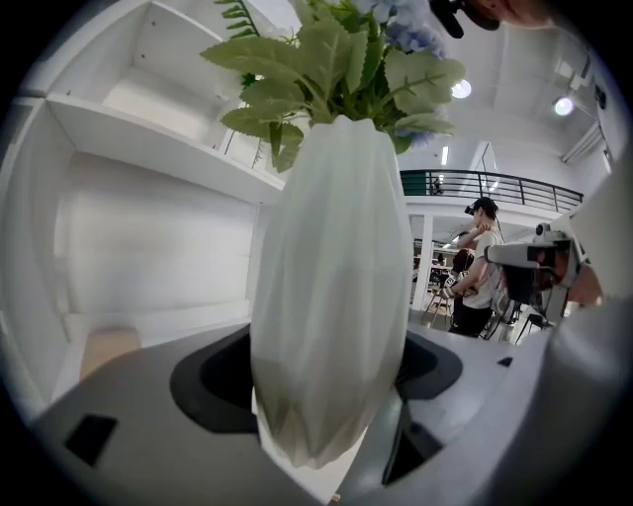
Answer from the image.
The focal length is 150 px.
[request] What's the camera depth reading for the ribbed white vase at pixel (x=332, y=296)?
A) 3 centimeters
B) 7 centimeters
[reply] B)
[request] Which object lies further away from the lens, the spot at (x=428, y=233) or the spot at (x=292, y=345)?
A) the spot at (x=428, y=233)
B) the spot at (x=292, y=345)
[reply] A)
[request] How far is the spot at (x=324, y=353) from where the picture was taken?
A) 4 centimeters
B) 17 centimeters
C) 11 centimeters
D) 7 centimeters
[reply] D)
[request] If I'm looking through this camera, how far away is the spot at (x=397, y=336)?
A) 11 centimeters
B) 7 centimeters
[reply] B)
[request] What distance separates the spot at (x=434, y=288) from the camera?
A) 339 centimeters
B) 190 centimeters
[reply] A)
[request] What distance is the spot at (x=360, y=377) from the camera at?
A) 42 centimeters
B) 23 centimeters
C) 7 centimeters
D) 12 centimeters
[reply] C)
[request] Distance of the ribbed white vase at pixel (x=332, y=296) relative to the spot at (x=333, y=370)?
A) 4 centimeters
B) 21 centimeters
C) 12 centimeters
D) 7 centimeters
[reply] A)
